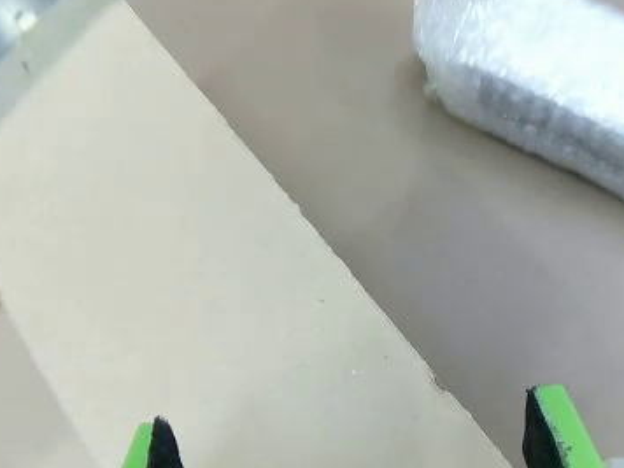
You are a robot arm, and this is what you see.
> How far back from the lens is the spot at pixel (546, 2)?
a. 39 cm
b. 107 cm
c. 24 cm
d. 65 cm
c
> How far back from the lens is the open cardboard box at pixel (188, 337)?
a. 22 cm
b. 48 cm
a
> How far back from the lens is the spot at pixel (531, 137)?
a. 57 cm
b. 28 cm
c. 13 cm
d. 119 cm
b
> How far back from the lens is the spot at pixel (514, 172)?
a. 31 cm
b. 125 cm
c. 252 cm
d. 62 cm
a
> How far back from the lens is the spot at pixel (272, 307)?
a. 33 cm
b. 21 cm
b
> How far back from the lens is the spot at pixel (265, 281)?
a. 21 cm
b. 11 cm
a
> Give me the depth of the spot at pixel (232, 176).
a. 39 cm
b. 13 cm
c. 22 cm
c
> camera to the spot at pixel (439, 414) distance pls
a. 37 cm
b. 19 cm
b
